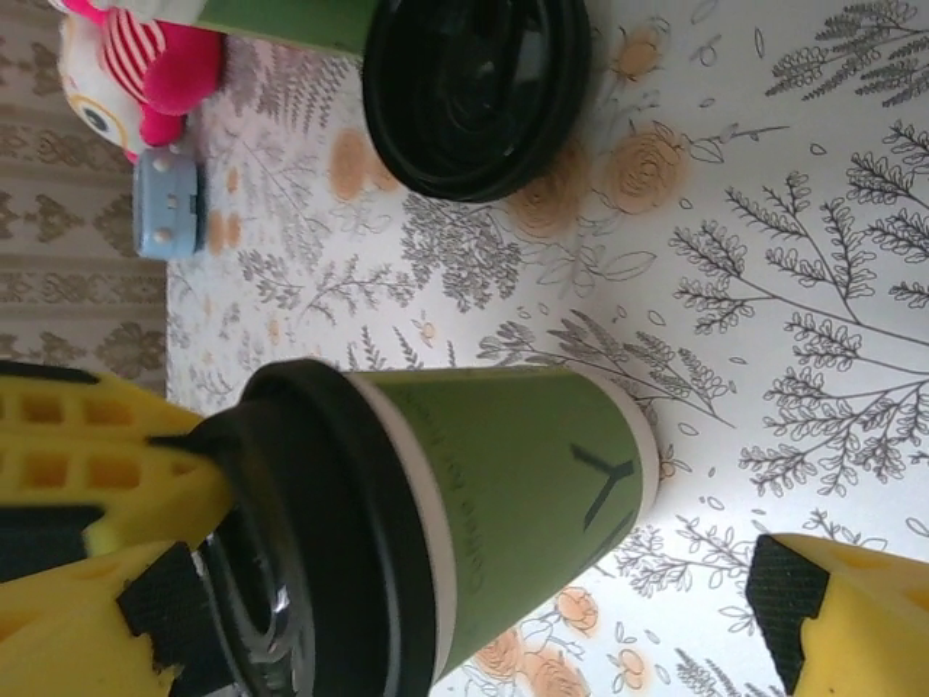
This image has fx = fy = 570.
> Splitting the picture with one vertical line so the small green paper cup at pixel (537, 479) and the round black lid at pixel (312, 537) land on different sides, which side gets the small green paper cup at pixel (537, 479): left or right?
right
> Pushing the round black lid at pixel (312, 537) rightward: does that bring it nearer the image centre?
yes
